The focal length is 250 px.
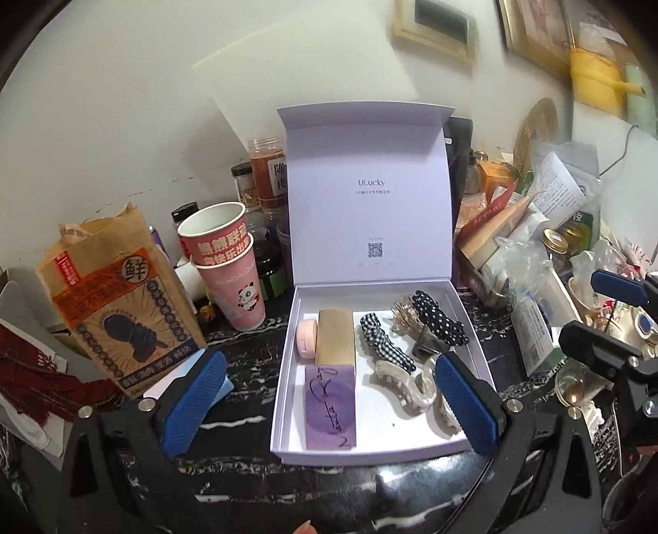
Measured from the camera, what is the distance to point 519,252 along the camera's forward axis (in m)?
0.26

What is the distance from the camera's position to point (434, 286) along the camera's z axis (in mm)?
340

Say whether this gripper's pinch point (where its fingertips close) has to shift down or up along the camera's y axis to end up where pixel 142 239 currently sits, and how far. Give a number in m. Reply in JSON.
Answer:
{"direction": "up", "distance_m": 0.075}

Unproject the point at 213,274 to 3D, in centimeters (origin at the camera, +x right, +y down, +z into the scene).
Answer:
(-13.7, -0.4, 28.0)

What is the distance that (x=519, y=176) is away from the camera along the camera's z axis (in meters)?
0.41

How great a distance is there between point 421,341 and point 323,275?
15.6 centimetres

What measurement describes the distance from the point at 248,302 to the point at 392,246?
20.9 cm

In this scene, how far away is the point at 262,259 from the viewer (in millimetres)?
374

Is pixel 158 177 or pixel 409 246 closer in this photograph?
pixel 409 246

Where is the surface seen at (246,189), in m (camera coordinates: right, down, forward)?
(-0.155, -0.170, 0.445)

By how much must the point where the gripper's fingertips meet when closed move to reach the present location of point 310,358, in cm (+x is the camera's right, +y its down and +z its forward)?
(-2.1, 6.4, 16.7)

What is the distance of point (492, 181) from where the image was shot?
0.44m

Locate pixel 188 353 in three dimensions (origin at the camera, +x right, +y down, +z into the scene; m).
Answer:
(-0.191, 0.104, 0.299)

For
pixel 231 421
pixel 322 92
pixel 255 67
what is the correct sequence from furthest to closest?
pixel 322 92
pixel 255 67
pixel 231 421

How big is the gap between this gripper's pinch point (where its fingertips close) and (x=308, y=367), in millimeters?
133

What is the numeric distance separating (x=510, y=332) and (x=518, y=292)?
0.244 feet

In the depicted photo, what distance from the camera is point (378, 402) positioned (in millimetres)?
263

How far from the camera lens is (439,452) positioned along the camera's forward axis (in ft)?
0.63

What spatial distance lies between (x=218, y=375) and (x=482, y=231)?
397mm

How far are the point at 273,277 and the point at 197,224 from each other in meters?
0.15

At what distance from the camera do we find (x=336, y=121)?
0.29 metres

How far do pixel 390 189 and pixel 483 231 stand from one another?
0.17 metres

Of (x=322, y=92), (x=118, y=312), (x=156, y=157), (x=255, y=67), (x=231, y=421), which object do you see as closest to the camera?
(x=118, y=312)

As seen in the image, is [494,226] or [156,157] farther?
[156,157]

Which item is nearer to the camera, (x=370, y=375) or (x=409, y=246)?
(x=370, y=375)

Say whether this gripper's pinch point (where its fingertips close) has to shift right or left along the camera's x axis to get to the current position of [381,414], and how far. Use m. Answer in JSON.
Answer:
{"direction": "right", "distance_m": 0.060}

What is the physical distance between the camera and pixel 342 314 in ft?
1.07
